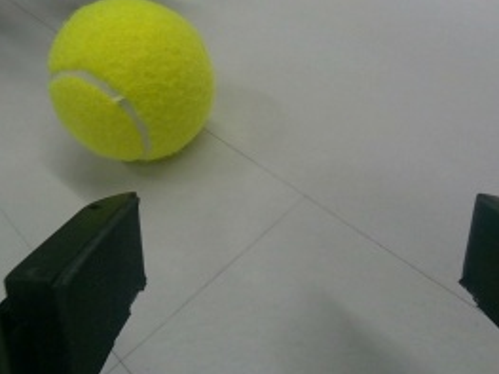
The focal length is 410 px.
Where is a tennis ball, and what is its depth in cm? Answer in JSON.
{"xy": [129, 86], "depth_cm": 14.8}
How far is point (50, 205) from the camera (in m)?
0.18
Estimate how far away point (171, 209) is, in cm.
17.3
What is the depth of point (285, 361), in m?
0.13
